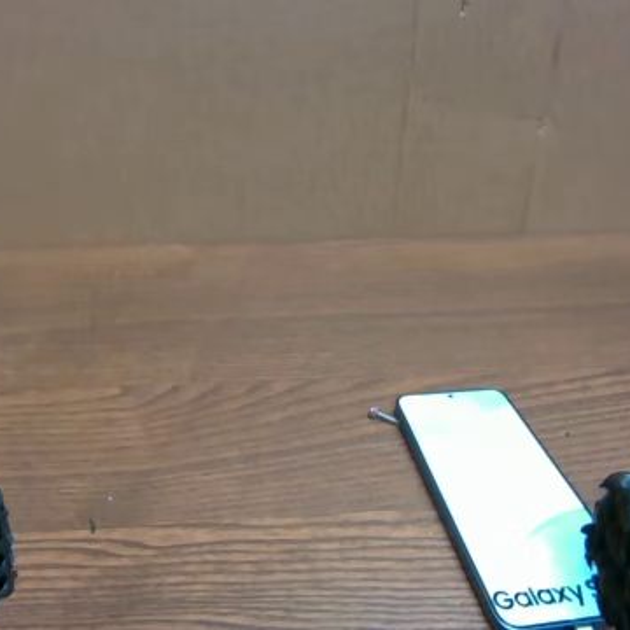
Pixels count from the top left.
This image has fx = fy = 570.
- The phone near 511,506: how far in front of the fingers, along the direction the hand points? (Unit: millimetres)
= 150
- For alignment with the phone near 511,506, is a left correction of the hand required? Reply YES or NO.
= NO
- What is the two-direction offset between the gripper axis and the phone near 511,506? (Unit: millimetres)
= right by 118 and down by 146
